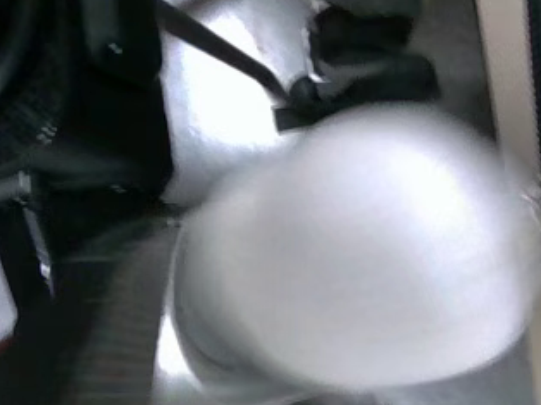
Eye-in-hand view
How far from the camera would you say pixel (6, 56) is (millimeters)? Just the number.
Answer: 177
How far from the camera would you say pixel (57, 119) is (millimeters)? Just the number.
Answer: 189
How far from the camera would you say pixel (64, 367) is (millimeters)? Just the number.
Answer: 71
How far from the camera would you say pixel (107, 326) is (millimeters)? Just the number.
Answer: 80
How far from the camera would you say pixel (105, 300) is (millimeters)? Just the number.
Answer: 82
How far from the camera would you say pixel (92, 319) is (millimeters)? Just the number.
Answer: 78
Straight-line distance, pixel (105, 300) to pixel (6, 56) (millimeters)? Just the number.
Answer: 118
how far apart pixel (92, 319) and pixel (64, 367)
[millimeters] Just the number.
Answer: 8
